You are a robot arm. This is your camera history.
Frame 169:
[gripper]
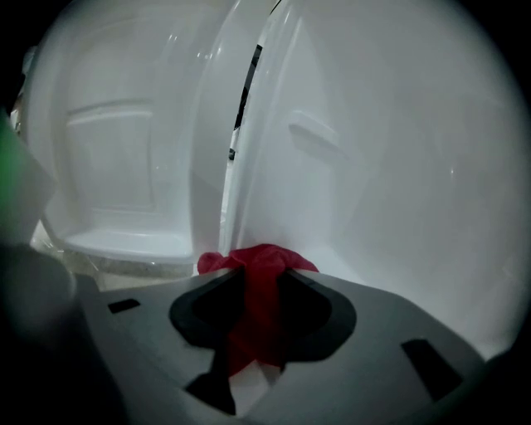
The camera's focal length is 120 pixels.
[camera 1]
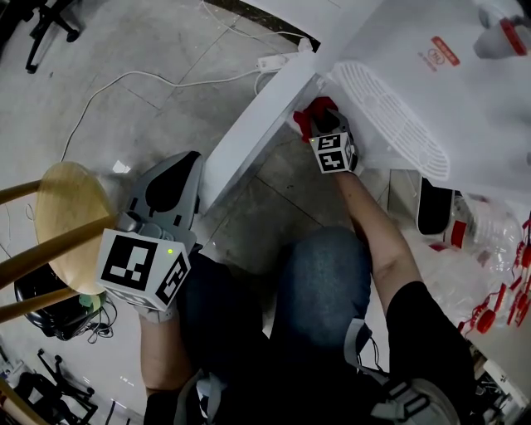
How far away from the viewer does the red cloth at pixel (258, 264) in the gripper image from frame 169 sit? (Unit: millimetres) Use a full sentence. Looking through the camera, the red cloth at pixel (258, 264) in the gripper image from frame 169 is about 94 mm away.
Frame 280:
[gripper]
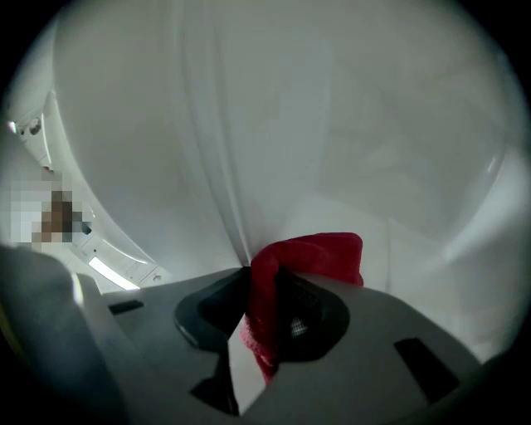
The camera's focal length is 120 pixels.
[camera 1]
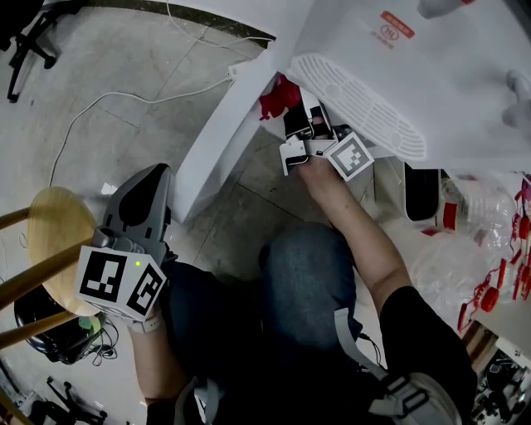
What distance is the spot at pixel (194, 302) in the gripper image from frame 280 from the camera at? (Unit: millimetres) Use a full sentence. The spot at pixel (194, 302) in the gripper image from frame 280 is at a depth of 50 mm.
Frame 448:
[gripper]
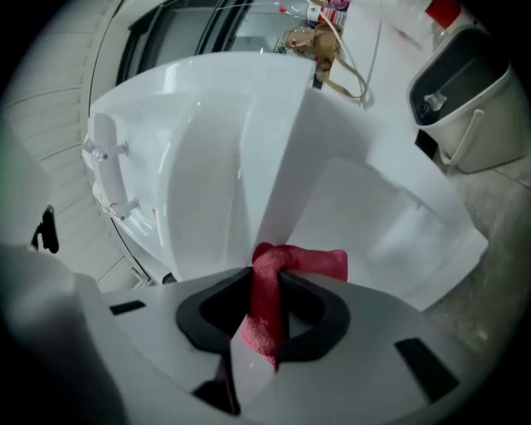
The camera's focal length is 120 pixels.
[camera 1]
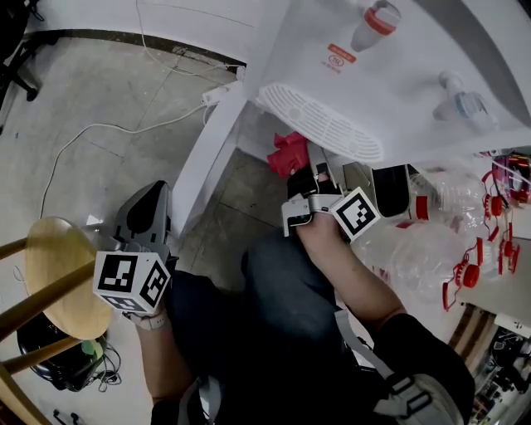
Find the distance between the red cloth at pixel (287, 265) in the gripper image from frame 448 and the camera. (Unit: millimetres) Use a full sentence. The scene depth at the red cloth at pixel (287, 265) in the gripper image from frame 448 is 98 mm.
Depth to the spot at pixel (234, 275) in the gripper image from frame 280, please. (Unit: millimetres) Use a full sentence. The spot at pixel (234, 275) in the gripper image from frame 280 sits 84 mm from the camera.
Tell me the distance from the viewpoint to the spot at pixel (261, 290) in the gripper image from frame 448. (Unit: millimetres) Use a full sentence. Seen from the camera, the spot at pixel (261, 290) in the gripper image from frame 448 lies at a depth of 87 mm.
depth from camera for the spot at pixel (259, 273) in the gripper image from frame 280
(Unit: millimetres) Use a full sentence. The depth of the spot at pixel (259, 273) in the gripper image from frame 280 is 94 mm.
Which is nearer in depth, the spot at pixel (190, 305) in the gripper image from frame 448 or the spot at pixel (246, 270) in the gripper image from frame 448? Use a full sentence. Measured from the camera, the closer of the spot at pixel (190, 305) in the gripper image from frame 448 and the spot at pixel (246, 270) in the gripper image from frame 448 is the spot at pixel (190, 305) in the gripper image from frame 448.
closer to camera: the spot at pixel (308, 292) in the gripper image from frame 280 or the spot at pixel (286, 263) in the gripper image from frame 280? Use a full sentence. Of the spot at pixel (308, 292) in the gripper image from frame 280 and the spot at pixel (286, 263) in the gripper image from frame 280, the one in front from the camera's view is the spot at pixel (308, 292) in the gripper image from frame 280.
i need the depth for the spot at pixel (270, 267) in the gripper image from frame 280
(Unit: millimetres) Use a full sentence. From where the picture was taken, the spot at pixel (270, 267) in the gripper image from frame 280 is about 96 mm away.
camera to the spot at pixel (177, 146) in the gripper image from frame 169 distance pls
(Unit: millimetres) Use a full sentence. The spot at pixel (177, 146) in the gripper image from frame 169 has a depth from the camera of 99 mm.
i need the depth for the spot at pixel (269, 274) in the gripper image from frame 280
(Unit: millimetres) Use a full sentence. Along the camera's viewing axis, the spot at pixel (269, 274) in the gripper image from frame 280 is 95 mm out.
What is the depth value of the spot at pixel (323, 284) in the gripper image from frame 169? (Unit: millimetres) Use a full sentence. The estimated depth of the spot at pixel (323, 284) in the gripper image from frame 169 from the camera is 62 mm.
